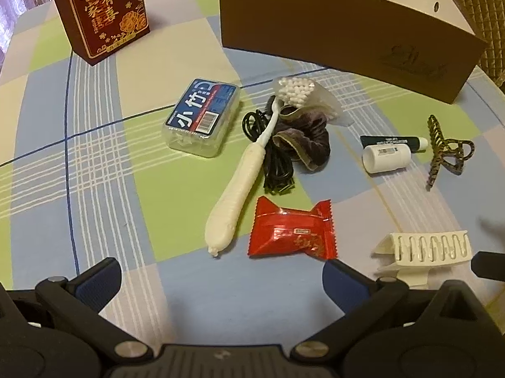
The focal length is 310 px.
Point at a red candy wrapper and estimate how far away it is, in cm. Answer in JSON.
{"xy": [292, 230], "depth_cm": 23.4}
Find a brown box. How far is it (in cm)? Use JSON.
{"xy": [346, 34], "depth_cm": 31.7}
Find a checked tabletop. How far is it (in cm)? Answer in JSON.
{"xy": [97, 179], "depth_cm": 29.5}
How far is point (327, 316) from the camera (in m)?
0.222
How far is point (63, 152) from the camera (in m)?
0.313
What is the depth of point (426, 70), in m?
0.312
